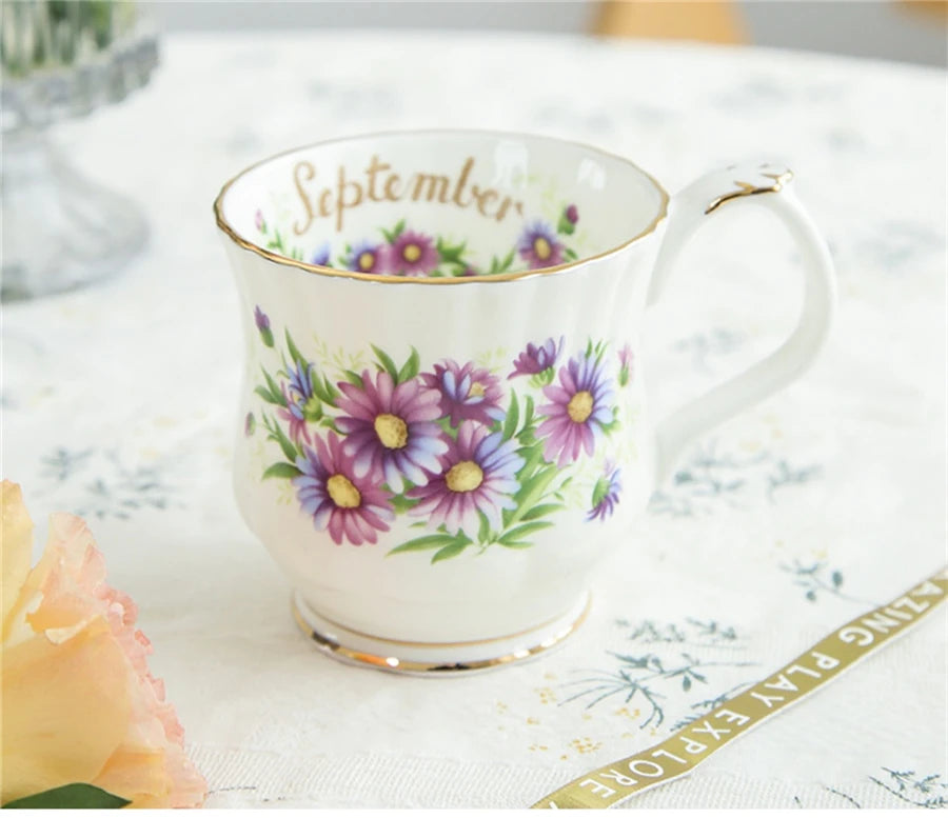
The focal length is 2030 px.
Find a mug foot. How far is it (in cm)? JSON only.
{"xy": [434, 652], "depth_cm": 37.2}
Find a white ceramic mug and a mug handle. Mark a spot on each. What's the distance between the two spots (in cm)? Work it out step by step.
White ceramic mug: at (467, 379), depth ≈ 34.9 cm
Mug handle: at (809, 322), depth ≈ 38.4 cm
Difference in the image plane ≈ 6.6 cm
Depth difference = 38.4 − 34.9 = 3.5 cm
Total distance = √(difference in the image plane² + depth difference²) = √(6.6² + 3.5²) = 7.5 cm
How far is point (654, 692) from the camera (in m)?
0.366
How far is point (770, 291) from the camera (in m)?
0.541
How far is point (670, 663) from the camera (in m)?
0.375
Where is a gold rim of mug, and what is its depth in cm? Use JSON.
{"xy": [432, 280], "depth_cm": 33.9}
